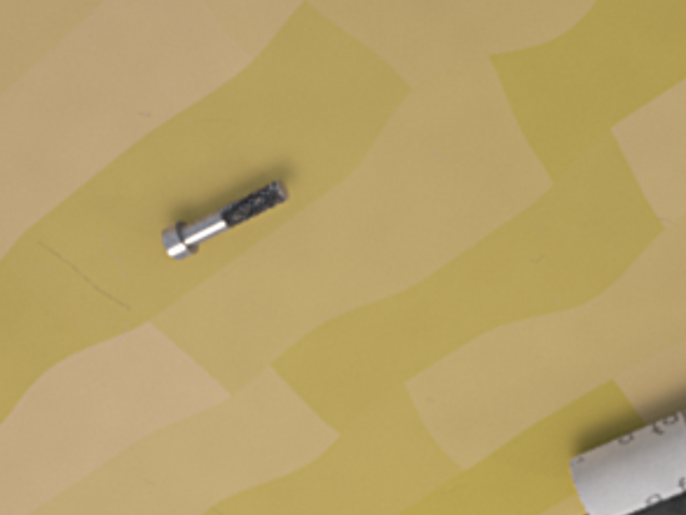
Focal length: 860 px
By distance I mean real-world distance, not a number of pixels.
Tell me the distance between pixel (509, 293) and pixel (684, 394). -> 6.5 centimetres
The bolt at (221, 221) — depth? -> 21.9 centimetres
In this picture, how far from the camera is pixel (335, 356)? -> 24.7 centimetres
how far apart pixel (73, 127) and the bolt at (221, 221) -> 4.1 centimetres
